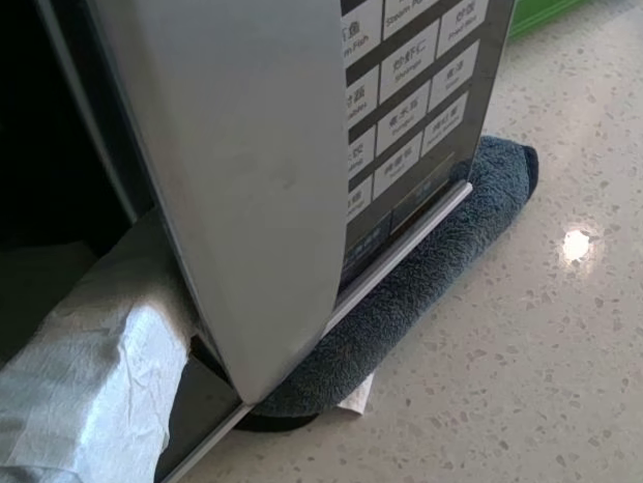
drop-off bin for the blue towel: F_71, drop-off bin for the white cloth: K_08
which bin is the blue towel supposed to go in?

the blue towel goes in bin F_71.

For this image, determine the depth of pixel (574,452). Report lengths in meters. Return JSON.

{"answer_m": 0.235}

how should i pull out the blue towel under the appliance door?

grip an exposed end and slide it out slowly so it doesn't snag on the door.

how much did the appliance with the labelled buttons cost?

can't tell that from the photo

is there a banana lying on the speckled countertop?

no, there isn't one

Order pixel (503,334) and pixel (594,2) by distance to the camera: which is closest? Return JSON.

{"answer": "pixel (503,334)"}

